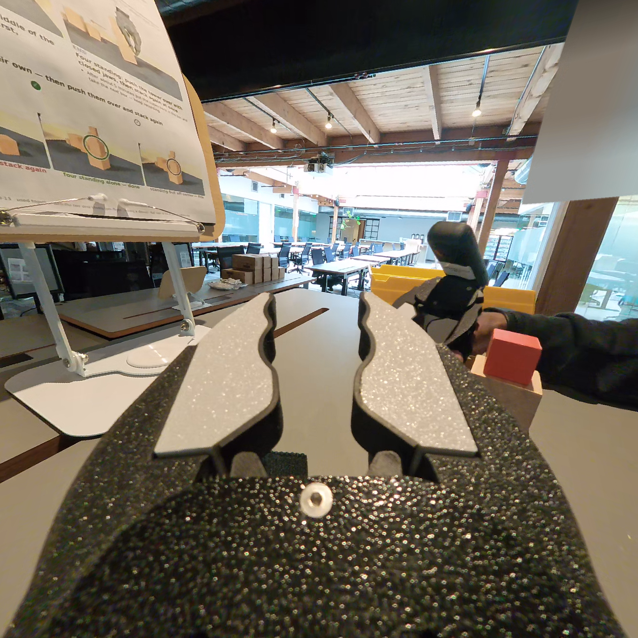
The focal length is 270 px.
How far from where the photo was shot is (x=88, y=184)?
0.899 ft

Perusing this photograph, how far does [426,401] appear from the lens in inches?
2.93

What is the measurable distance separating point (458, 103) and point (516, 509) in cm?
584.1

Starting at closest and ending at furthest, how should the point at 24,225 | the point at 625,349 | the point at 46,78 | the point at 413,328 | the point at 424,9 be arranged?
the point at 413,328 < the point at 24,225 < the point at 46,78 < the point at 625,349 < the point at 424,9

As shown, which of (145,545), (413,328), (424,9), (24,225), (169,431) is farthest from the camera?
(424,9)

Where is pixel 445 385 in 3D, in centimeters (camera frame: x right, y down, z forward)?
(3.8, 2.0, 8.0)

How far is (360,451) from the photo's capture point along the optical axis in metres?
0.221

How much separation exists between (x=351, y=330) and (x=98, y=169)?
0.403 metres

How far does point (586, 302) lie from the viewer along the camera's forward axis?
3584mm

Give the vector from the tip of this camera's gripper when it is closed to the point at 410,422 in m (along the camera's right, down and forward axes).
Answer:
(0.024, 0.036, -0.075)

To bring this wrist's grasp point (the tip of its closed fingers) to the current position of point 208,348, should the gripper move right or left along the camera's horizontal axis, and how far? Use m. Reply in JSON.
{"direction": "left", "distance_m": 0.038}

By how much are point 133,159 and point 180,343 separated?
228mm

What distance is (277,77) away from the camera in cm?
247.3

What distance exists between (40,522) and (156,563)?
7.43 inches

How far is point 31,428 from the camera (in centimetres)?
21.8

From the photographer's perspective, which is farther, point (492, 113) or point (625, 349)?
point (492, 113)

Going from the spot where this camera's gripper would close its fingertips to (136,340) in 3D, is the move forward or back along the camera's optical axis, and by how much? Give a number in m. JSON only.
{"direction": "forward", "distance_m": 0.232}

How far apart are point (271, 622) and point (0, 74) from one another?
398mm

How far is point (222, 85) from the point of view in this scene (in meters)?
2.739

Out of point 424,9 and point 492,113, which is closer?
point 424,9

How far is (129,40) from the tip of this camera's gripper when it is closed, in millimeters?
427

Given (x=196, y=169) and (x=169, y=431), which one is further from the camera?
(x=196, y=169)

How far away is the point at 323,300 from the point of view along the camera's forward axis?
0.702 m

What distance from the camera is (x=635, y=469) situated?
0.226 meters

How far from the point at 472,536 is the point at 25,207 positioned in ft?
1.191

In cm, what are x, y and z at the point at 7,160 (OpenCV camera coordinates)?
(-26.0, -13.3, 22.4)

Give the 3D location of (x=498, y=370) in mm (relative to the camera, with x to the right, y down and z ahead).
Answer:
(118, 34, 176)
